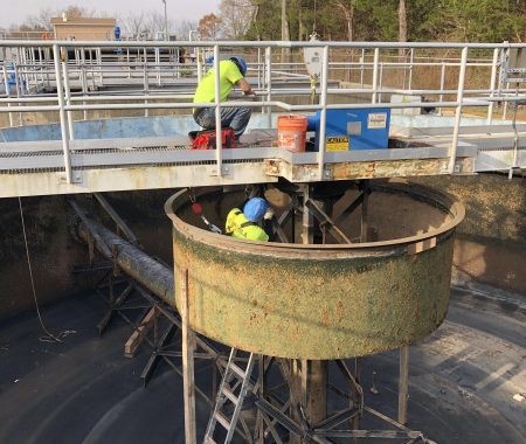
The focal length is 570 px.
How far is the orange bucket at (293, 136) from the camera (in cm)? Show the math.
Edge pixels: (292, 115), (292, 151)
Physical size ≈ 36.4 cm
Size in pixels = 151 - 115 = 36 px
Distance = focal length · physical size / size in pixels = 570 · 36.4 / 36 = 576.3 cm
